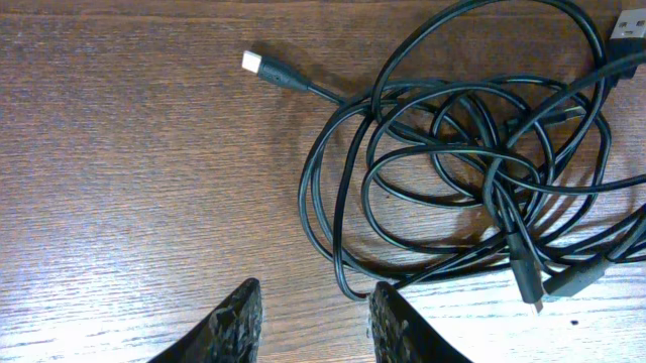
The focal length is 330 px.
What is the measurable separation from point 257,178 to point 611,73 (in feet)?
0.535

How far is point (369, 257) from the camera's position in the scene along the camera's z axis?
0.561 ft

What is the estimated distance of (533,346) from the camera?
0.203m

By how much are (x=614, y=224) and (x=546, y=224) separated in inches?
1.67

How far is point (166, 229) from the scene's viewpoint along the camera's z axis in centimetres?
15.4

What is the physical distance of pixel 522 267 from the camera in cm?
16.5

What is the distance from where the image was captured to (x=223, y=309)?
0.241 feet

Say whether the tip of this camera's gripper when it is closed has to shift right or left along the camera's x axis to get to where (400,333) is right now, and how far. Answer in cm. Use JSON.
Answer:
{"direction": "right", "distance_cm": 1.7}

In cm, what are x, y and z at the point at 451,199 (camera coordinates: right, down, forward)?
(6.5, 0.9, 16.6)

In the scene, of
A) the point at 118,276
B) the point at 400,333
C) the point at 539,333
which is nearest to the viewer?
the point at 400,333

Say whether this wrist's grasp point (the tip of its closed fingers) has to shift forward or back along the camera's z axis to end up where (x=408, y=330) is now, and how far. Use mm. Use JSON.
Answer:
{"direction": "back", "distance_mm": 29}

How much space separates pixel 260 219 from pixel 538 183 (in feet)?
0.442

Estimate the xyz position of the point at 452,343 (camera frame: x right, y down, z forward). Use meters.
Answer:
(0.077, 0.097, 0.195)

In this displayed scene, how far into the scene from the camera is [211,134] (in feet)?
0.472

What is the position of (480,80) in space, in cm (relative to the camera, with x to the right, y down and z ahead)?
(7.2, -4.7, 14.9)

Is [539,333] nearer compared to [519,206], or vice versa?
[519,206]

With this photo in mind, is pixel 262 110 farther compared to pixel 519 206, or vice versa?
pixel 519 206

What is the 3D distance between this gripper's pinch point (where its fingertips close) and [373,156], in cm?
7.3

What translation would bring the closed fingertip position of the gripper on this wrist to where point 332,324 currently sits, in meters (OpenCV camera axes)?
(0.006, 0.045, 0.086)

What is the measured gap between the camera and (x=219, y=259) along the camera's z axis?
0.532 feet

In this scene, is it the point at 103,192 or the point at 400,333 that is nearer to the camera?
the point at 400,333

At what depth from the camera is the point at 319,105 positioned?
145 mm

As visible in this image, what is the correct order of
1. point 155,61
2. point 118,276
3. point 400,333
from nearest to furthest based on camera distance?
point 400,333 < point 155,61 < point 118,276

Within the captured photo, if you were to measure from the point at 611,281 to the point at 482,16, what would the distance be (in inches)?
6.93

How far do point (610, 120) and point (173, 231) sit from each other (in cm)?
22.3

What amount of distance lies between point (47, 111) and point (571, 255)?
0.868ft

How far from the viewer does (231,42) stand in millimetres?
134
